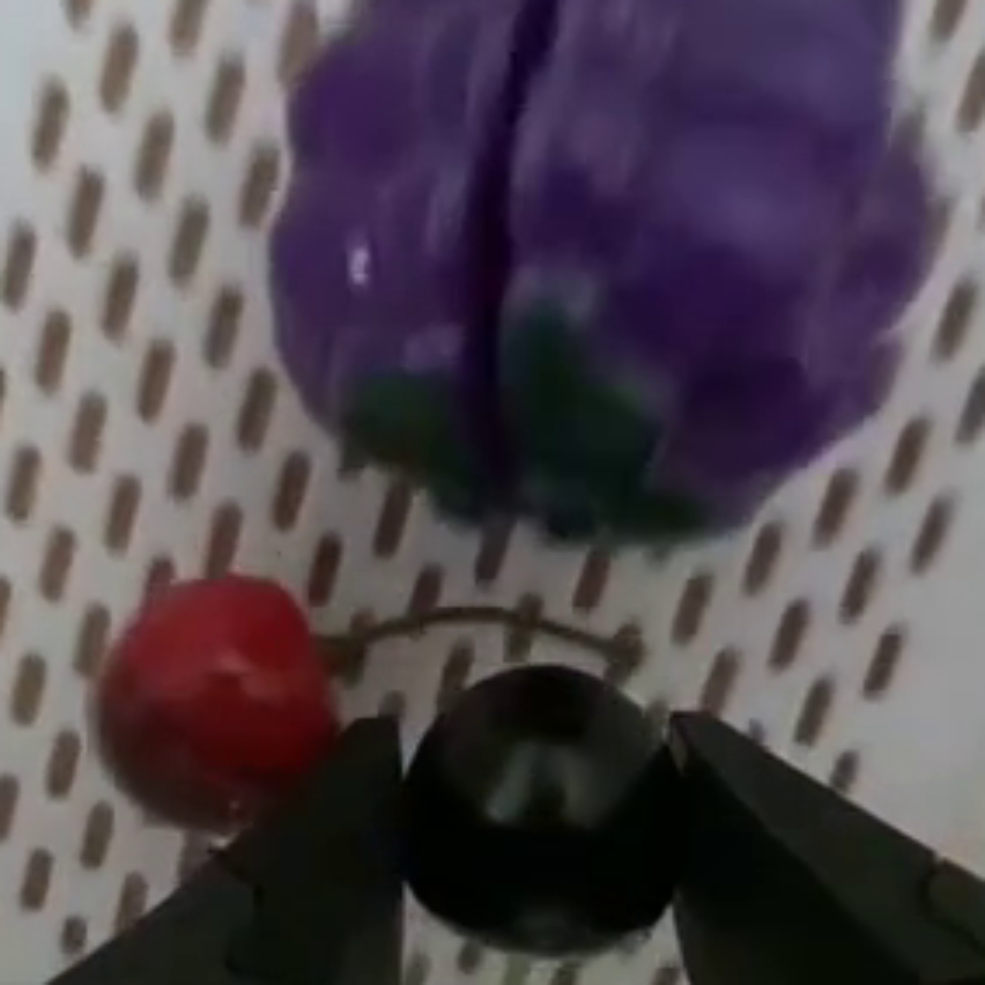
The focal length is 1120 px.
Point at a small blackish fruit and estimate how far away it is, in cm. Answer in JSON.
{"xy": [532, 802], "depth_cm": 9.5}
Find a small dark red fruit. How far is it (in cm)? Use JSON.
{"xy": [216, 702], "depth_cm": 10.6}
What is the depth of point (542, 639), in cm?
12.6
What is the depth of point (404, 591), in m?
0.126
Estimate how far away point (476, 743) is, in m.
0.098
